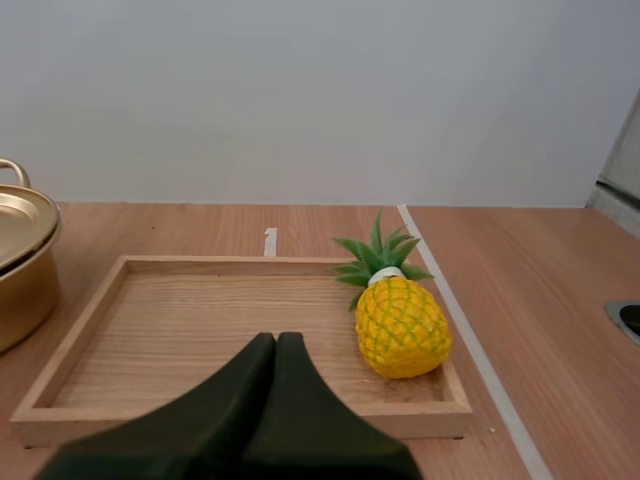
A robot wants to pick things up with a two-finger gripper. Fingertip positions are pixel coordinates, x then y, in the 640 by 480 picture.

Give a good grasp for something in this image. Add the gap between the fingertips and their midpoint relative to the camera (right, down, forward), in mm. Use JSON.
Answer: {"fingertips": [[339, 317], [466, 351]], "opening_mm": 87, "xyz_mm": [53, 61, 263]}

